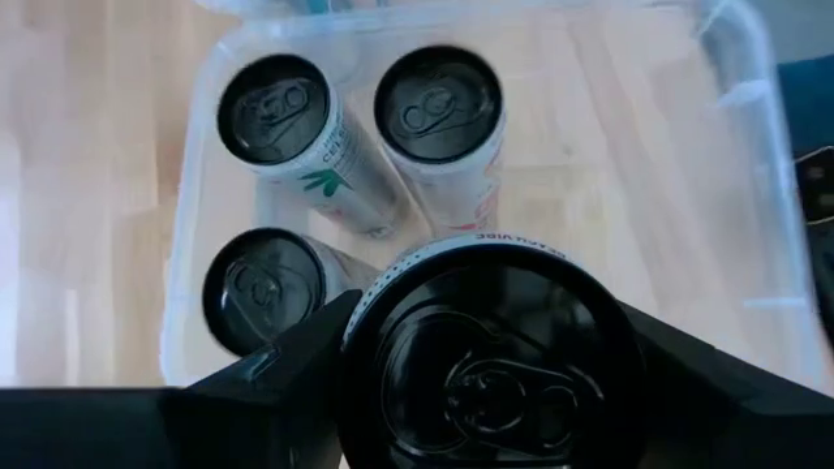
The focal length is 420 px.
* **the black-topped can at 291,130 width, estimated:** 1.9 inches
